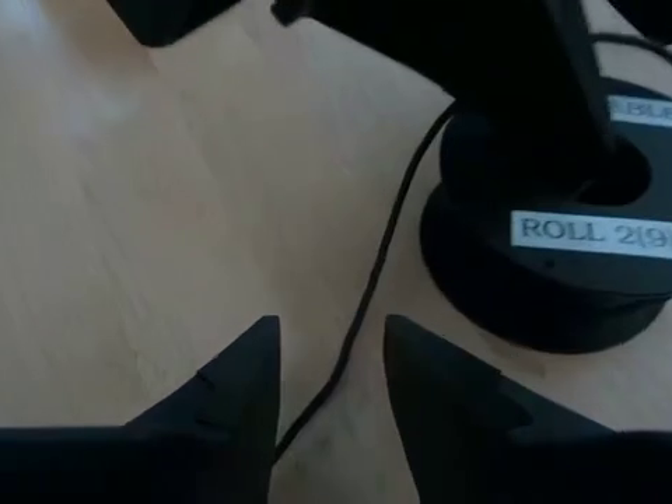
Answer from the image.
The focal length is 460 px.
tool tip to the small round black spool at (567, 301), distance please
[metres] 0.053 metres
